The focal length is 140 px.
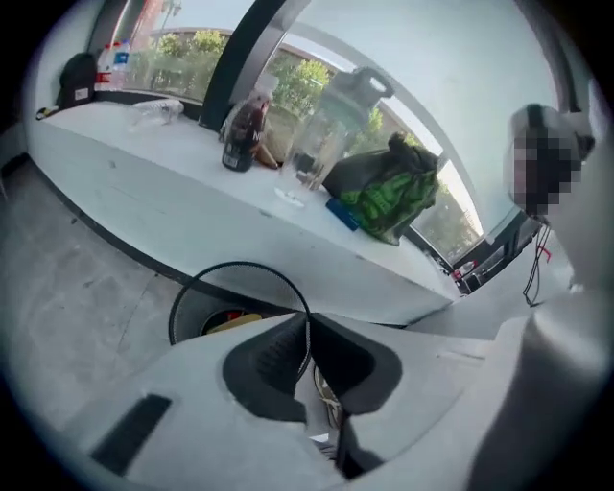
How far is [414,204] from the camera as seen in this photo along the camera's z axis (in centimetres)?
30.4

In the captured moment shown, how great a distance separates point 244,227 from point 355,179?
0.263m

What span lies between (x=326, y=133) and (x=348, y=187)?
6.70 inches

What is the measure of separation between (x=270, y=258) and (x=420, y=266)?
544mm

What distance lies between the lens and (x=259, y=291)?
1.206 feet

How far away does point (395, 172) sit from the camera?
28.9 centimetres

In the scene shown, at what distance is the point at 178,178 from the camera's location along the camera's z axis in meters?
0.163

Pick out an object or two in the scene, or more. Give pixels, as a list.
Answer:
- container [235, 320]
- bin [207, 283]

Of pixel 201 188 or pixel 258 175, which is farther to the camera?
pixel 258 175

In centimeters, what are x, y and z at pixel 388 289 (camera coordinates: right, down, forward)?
(21.9, 12.7, 35.9)

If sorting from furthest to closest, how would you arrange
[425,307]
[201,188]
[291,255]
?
[425,307]
[291,255]
[201,188]

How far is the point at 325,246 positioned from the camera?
0.255m

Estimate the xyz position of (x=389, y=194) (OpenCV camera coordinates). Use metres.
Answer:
(0.193, -0.116, 0.307)

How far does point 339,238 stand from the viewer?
271 millimetres

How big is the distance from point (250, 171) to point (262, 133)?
7.7 cm

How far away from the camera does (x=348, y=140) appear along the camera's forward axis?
0.620 feet

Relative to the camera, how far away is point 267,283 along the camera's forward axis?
13.43 inches

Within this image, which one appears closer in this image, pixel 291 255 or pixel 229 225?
pixel 229 225
